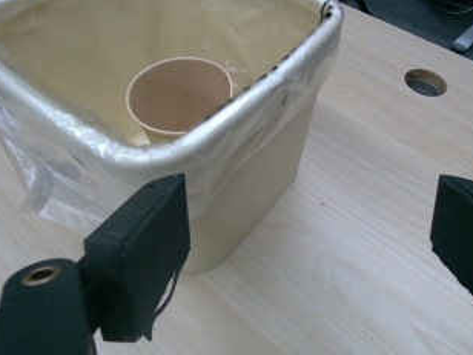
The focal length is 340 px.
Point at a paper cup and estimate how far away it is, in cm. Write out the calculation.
Pixel: (178, 94)
Edge pixels: (137, 122), (216, 63)
Size in pixels = √((216 - 137)² + (122 - 63)²) = 99 px
Real size ≈ 7.2 cm
Depth = focal length × real size / size in pixels = 340 × 7.2 / 99 = 24.7 cm
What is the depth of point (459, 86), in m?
0.388
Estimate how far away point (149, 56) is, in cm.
27.2
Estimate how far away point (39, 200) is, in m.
0.162
